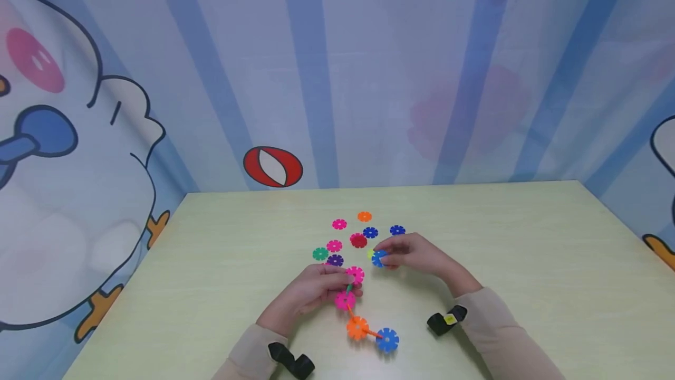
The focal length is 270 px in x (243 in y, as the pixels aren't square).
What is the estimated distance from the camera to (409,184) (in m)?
0.691

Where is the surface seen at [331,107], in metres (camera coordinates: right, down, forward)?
(-0.014, -0.182, 0.542)

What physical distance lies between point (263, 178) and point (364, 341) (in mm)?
450

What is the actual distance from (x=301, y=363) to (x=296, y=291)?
0.101 meters

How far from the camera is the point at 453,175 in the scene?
667 millimetres

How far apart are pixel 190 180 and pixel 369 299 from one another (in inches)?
21.12

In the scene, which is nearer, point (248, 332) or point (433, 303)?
point (248, 332)

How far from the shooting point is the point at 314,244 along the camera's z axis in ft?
1.873

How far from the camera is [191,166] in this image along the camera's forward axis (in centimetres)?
66.0

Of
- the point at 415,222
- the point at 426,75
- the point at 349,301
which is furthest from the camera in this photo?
the point at 415,222

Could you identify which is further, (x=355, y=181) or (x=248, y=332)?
(x=355, y=181)

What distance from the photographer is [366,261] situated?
0.536 metres

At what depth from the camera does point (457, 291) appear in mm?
396

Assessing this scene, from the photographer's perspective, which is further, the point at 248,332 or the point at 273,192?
the point at 273,192

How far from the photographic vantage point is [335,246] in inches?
22.30

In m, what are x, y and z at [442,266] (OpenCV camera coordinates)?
(0.158, 0.128, 0.414)

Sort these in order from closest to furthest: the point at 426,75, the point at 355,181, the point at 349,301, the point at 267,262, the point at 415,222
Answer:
the point at 349,301 → the point at 426,75 → the point at 267,262 → the point at 415,222 → the point at 355,181

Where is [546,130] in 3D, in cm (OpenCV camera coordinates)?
(44.8, -14.3, 58.8)

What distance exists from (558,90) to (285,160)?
0.580 metres

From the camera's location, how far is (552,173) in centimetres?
67.2

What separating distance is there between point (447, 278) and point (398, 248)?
10.4cm

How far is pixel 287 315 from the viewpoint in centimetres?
39.7

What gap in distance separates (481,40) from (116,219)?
2.360 ft
